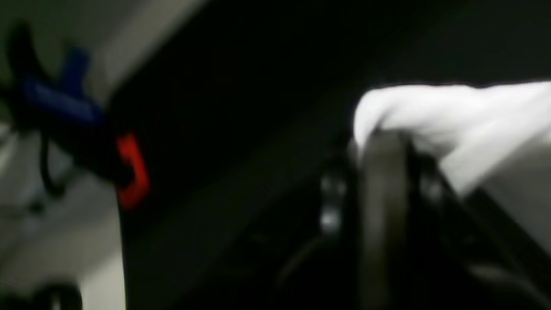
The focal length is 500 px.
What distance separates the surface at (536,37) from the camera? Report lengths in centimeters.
About 20.5 centimeters
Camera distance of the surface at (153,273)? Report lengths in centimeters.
About 38.1 centimeters
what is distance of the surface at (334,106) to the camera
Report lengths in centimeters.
About 28.9 centimeters
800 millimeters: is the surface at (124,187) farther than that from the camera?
Nope
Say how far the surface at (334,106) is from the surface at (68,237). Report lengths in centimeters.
About 31.4 centimeters
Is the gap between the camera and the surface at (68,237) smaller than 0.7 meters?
Yep
